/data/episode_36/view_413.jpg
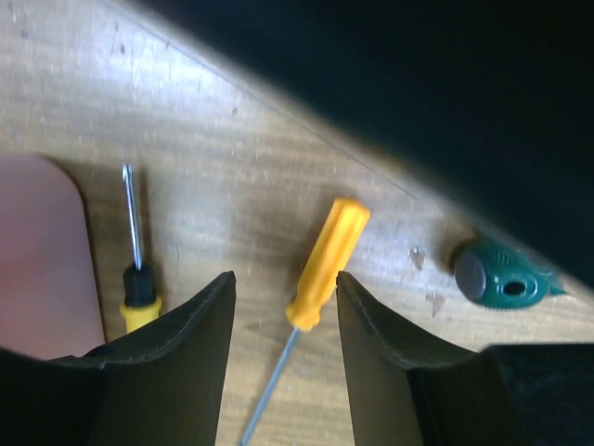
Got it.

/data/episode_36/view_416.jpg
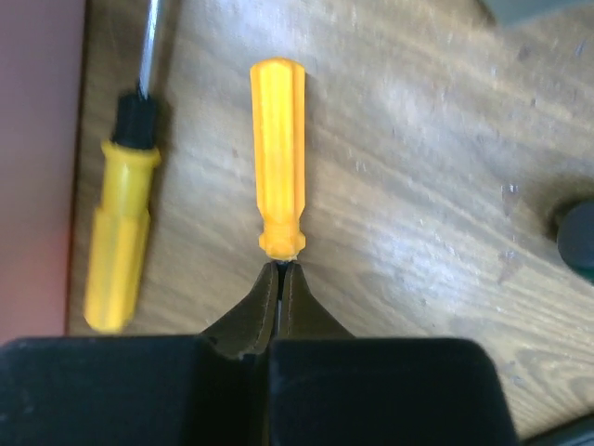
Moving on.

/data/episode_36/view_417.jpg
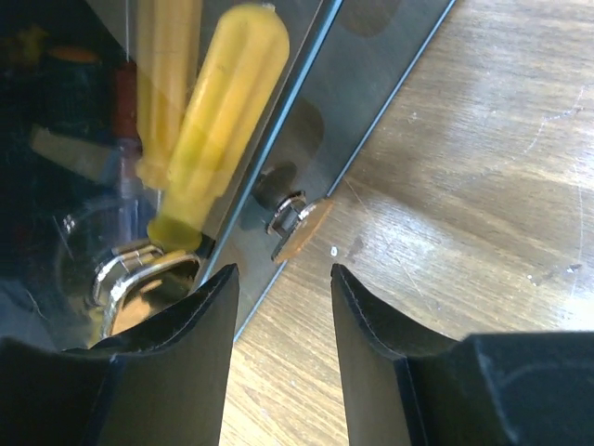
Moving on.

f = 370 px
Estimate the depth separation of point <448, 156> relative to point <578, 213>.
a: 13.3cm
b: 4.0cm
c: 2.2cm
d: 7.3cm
c
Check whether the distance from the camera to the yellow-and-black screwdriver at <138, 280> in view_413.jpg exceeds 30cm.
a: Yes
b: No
b
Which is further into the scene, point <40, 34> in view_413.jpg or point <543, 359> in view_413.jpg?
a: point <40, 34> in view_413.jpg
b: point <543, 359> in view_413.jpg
a
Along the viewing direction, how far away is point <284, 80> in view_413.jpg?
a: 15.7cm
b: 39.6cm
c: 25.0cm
a
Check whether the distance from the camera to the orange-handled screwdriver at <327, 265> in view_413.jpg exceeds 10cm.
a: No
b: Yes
b
